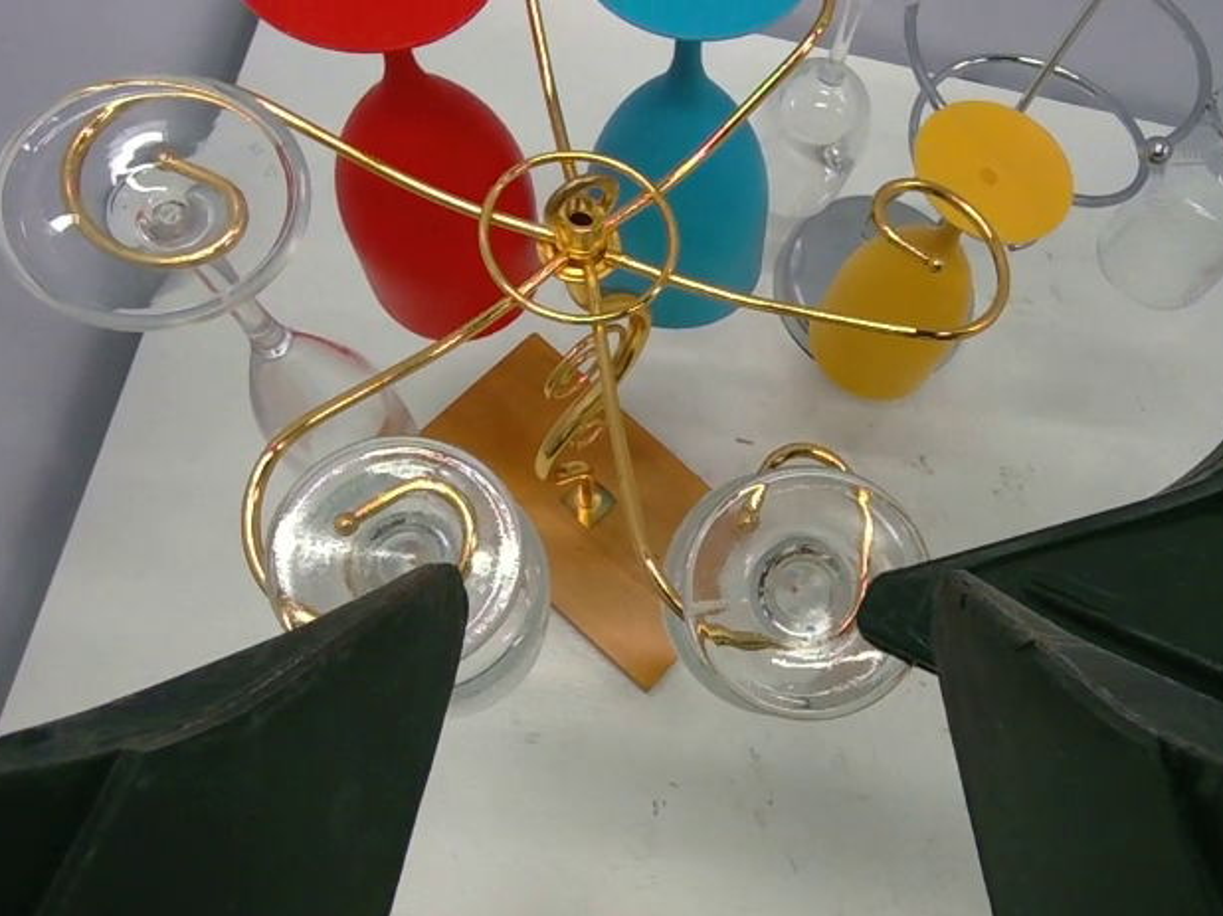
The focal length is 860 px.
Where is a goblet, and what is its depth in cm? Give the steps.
Location: (121, 212)
Edges: (83, 319), (308, 182)
Size in pixels = sqrt((308 - 83)**2 + (319 - 182)**2) = 263 px
True size ~ 6.0 cm
Depth = focal length * true size / size in pixels = 860 * 6.0 / 263 = 19.6 cm
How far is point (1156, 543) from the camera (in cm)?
17.2
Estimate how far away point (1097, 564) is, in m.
0.174
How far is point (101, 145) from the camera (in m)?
0.206
